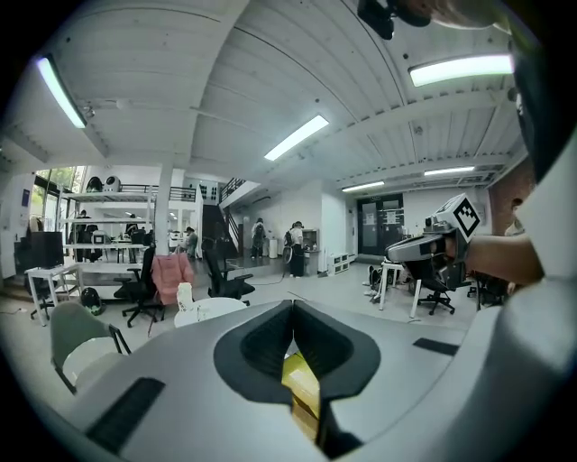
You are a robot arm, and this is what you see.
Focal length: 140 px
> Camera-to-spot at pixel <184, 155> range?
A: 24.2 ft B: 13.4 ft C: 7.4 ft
C
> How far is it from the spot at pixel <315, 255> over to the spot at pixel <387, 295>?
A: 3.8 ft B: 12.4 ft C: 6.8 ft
C
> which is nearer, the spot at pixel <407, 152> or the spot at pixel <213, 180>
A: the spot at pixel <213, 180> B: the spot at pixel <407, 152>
B
